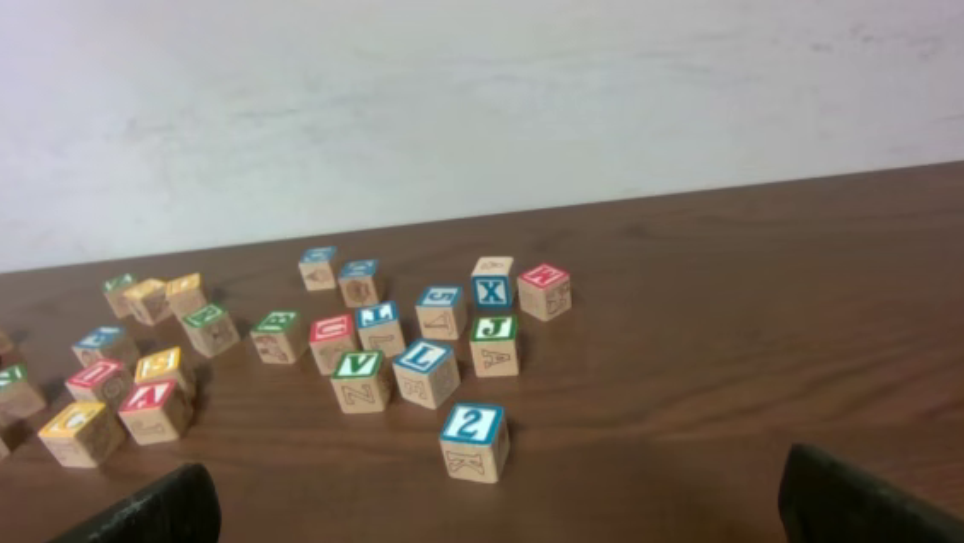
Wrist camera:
Determine the axial distance between the fingertips and the butterfly block seen at [84, 434].
Answer:
21.1cm
I need to line up with the butterfly block seen at [84, 434]. How far sideways?
Answer:
left 25.8cm
